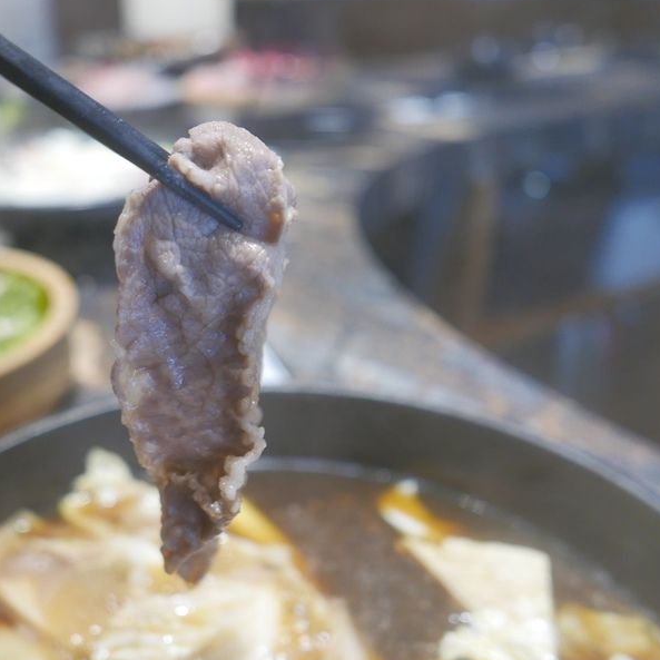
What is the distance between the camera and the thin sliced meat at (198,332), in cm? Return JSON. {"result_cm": 25.9}
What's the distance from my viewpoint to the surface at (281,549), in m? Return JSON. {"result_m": 0.346}
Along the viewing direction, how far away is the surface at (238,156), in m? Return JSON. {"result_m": 0.248}
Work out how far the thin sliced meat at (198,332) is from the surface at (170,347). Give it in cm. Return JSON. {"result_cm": 0.9}
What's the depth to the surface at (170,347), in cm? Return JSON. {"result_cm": 26.1}
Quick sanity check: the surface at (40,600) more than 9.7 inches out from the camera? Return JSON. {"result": true}
